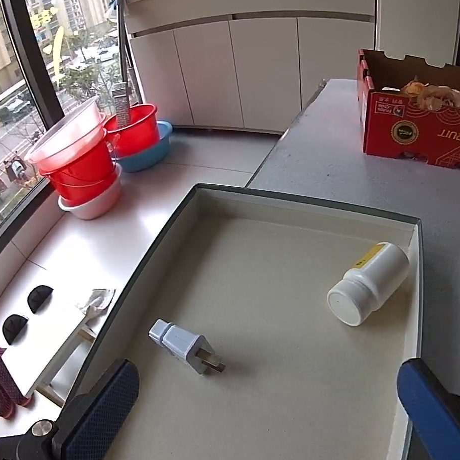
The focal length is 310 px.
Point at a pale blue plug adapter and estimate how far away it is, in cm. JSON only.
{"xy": [185, 345], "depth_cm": 18.0}
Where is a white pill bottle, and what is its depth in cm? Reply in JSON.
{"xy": [368, 290], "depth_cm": 19.5}
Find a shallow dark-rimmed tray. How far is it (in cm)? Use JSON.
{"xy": [306, 205], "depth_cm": 25.8}
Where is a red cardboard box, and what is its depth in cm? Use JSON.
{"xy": [451, 134], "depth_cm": 29.5}
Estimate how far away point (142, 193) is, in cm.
123.5
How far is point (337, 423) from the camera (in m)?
0.17
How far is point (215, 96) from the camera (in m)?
1.25
